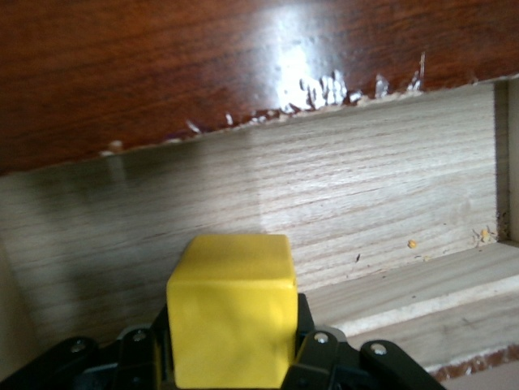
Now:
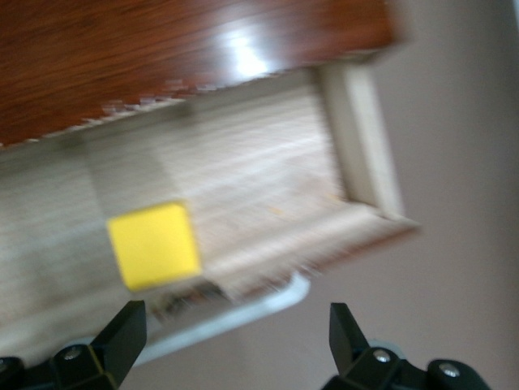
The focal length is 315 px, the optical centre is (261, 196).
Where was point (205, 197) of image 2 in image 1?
[327, 215]
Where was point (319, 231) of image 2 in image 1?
[487, 289]
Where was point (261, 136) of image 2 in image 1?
[414, 141]
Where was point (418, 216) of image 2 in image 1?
out of view
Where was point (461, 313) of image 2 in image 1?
out of view
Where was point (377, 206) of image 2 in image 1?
out of view
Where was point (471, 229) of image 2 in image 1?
out of view
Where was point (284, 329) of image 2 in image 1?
hidden
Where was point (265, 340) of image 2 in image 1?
hidden
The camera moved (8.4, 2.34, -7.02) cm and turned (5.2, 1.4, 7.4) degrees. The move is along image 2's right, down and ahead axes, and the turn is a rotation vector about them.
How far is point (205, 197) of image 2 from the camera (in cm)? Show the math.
Same point in image 1: (327, 215)
Lens distortion: small
Corrected for the turn = (327, 215) rotated by (-5.2, -1.4, -7.4) degrees = (323, 235)
Parallax in x = 323 − 205 = 118 px
Pixels from centre = 323 − 261 = 62 px
Depth = (focal length × move right − pixels from centre × move ahead) ÷ parallax = (315 × 8.4 − 62 × (-7.02)) ÷ 118 = (2646 − (-435.24)) ÷ 118 = 3081.24 ÷ 118 = 26.1 cm
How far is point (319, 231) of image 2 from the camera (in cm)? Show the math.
Same point in image 1: (487, 289)
Lens distortion: small
Corrected for the turn = (487, 289) rotated by (-5.2, -1.4, -7.4) degrees = (493, 289)
Parallax in x = 493 − 319 = 174 px
Pixels from centre = 493 − 261 = 232 px
Depth = (focal length × move right − pixels from centre × move ahead) ÷ parallax = (315 × 8.4 − 232 × (-7.02)) ÷ 174 = (2646 − (-1628.64)) ÷ 174 = 4274.64 ÷ 174 = 24.6 cm
